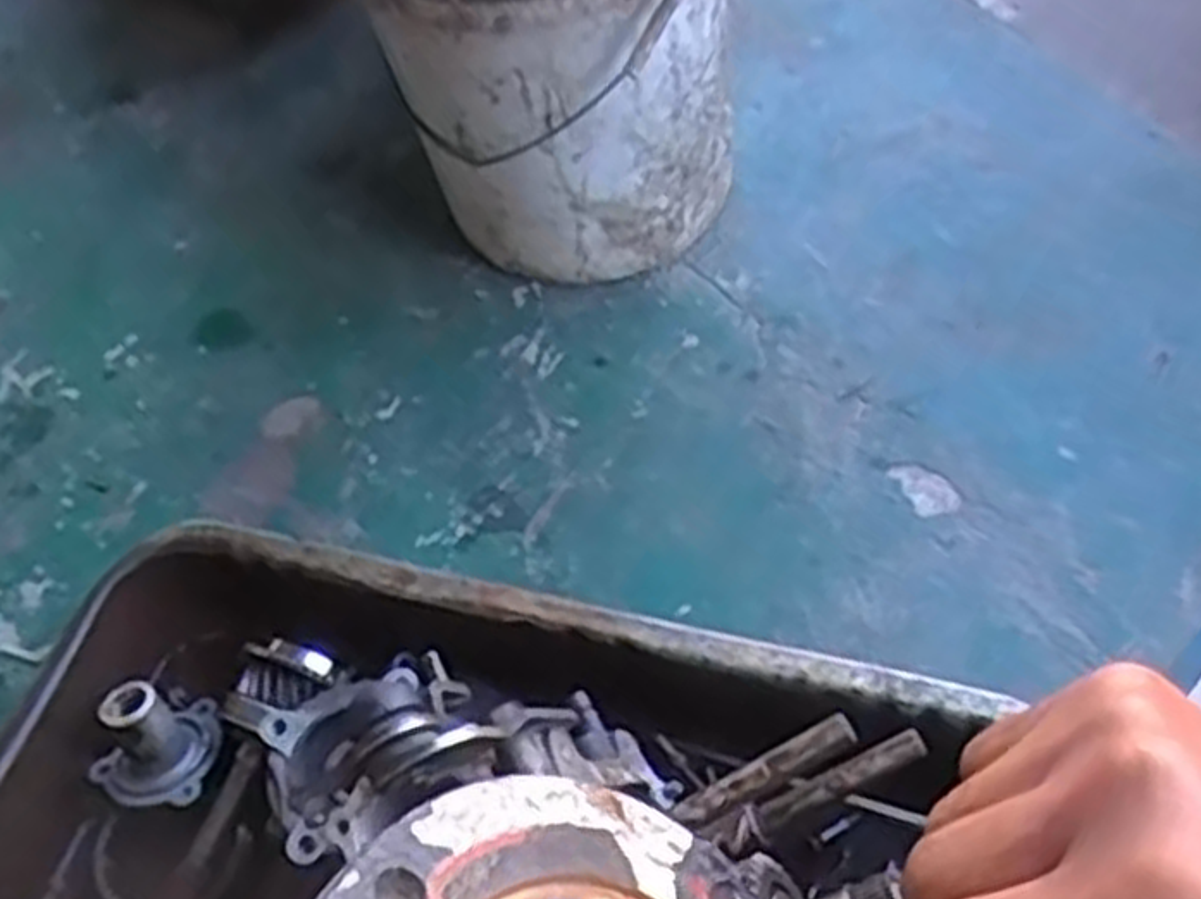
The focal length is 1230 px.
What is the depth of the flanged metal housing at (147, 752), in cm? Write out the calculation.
Edges: (93, 762), (216, 761)
Physical size ≈ 7.7 cm
Size in the image = √((216 - 93)² + (762 - 761)²) = 123 px
Depth = focal length × physical size / size in the image = 1230 × 7.7 / 123 = 77.0 cm
